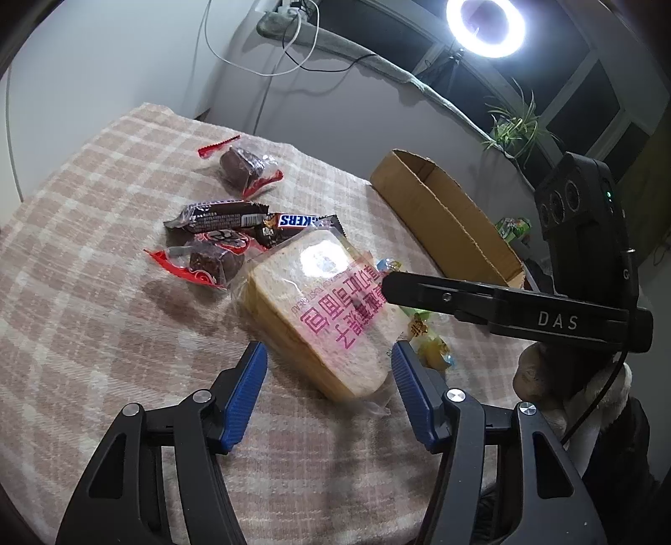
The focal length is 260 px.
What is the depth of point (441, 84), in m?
0.57
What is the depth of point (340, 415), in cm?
14.6
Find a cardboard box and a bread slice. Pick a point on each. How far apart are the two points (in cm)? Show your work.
Cardboard box: pixel (455, 231), depth ≈ 27.4 cm
Bread slice: pixel (289, 296), depth ≈ 13.8 cm
Offset across the image ≈ 18.0 cm
Depth offset = 27.4 − 13.8 = 13.6 cm
Distance = √(offset across the image² + depth offset²) = √(18.0² + 13.6²) = 22.6 cm
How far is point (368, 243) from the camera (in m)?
0.27
